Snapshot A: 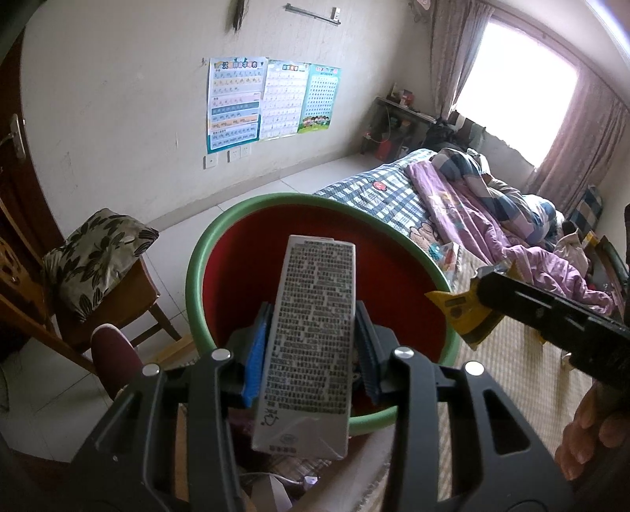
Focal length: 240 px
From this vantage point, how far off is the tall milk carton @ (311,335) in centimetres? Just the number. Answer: 9.8
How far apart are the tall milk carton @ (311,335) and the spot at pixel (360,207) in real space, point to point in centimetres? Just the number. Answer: 93.0
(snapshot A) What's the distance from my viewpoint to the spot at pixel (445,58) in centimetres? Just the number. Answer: 173.3
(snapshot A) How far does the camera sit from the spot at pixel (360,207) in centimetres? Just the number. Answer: 98.4
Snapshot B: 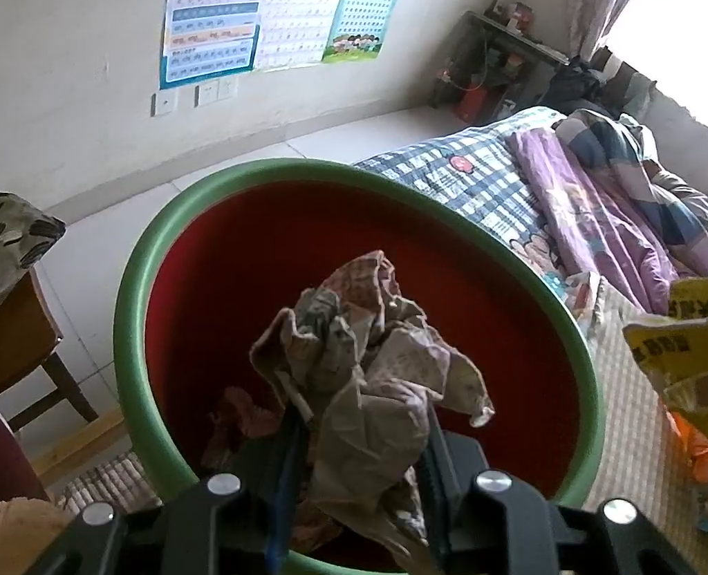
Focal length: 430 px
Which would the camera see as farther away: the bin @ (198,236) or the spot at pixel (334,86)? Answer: spot at pixel (334,86)
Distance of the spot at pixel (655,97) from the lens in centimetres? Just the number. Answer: 200.4
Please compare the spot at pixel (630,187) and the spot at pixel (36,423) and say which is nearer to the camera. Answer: spot at pixel (36,423)
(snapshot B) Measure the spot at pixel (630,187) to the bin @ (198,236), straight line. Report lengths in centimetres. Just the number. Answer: 157.4
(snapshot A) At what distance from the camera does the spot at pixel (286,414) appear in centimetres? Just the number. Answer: 7.6
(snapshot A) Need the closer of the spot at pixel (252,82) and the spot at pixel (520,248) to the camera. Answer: spot at pixel (520,248)
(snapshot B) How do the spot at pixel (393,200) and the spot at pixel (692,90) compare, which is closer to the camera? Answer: spot at pixel (393,200)
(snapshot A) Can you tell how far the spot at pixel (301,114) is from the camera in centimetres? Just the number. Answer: 166.1
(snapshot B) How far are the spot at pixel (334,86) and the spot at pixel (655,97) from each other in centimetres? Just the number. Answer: 202.6
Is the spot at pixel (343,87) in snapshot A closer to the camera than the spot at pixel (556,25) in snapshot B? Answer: yes
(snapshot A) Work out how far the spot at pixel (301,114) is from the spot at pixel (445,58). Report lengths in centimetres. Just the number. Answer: 184.0
